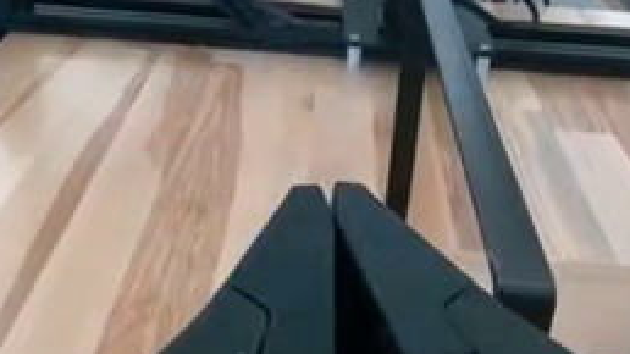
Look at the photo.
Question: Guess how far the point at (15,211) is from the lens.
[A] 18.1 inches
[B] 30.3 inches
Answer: A

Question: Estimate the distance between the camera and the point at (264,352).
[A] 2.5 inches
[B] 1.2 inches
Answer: A

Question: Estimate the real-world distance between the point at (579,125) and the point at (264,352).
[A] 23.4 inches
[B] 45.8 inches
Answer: A

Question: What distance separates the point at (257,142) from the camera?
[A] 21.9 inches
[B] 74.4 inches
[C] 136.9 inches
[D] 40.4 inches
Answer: A

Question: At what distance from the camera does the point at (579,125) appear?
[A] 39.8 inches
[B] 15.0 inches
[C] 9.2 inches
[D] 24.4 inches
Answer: D

